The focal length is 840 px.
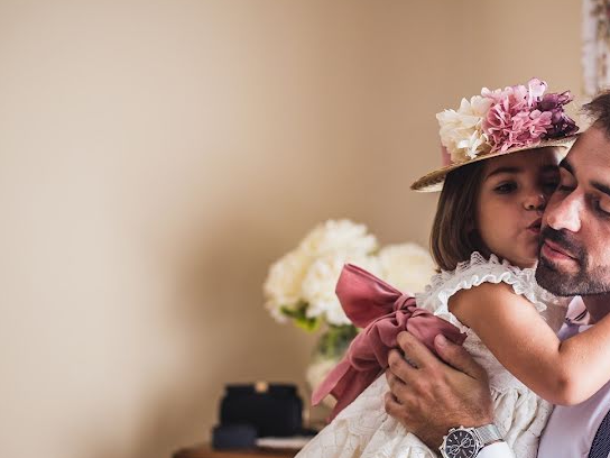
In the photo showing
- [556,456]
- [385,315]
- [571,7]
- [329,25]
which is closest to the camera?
[556,456]

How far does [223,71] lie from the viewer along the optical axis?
3373 millimetres

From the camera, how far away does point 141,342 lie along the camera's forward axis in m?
3.16

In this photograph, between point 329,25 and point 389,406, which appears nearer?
point 389,406

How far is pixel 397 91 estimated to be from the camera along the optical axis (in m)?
3.63

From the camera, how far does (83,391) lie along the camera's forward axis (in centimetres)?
304

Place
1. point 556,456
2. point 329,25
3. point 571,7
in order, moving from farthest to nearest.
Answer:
point 329,25 > point 571,7 > point 556,456

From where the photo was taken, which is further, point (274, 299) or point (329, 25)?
point (329, 25)

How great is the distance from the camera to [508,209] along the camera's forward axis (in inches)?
64.4

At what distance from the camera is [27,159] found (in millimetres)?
2995

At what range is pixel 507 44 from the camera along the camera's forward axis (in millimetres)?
3329

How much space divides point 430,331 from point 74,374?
1818 millimetres

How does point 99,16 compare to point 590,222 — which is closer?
point 590,222

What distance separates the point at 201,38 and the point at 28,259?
107 cm

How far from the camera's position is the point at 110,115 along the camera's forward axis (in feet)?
10.3

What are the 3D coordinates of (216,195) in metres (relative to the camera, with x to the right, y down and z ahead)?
(-0.34, -0.13, 3.33)

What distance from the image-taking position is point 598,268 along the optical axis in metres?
1.42

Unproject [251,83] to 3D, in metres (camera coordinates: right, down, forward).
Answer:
(-0.21, -0.58, 3.42)

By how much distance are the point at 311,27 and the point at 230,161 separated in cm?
67

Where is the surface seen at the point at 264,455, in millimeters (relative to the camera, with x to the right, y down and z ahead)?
(-134, 739, 2723)

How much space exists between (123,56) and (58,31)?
0.78ft

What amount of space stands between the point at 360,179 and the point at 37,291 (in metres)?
1.38

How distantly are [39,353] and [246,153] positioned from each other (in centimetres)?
109
